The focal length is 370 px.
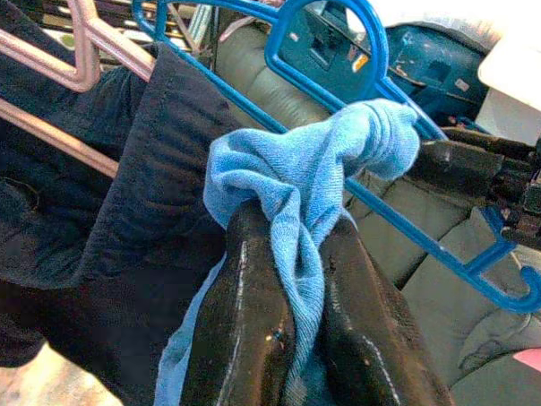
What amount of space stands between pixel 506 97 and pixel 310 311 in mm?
802

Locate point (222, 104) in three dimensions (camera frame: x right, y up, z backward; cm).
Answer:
(-2.1, 4.4, -16.0)

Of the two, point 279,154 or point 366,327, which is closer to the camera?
point 366,327

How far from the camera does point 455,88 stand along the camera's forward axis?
29.14 inches

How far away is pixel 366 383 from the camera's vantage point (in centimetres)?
5.5

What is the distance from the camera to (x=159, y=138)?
0.151 metres

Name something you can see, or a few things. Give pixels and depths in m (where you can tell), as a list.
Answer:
- blue hanger [380,56]
- cloth [292,180]: 0.081 m

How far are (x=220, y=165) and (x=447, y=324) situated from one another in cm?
65.4

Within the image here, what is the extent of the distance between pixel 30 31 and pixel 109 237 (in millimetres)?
102

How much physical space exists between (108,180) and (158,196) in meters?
0.052

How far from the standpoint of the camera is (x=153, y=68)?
0.146 metres

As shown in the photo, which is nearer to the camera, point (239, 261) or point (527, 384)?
point (239, 261)

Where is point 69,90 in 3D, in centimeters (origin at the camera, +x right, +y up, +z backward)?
(-9.5, 5.4, -16.8)

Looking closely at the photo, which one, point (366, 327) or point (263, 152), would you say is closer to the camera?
point (366, 327)

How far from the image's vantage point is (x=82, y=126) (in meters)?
0.175

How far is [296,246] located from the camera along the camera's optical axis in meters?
0.068

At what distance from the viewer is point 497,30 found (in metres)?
0.711

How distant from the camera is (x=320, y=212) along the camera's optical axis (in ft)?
0.243
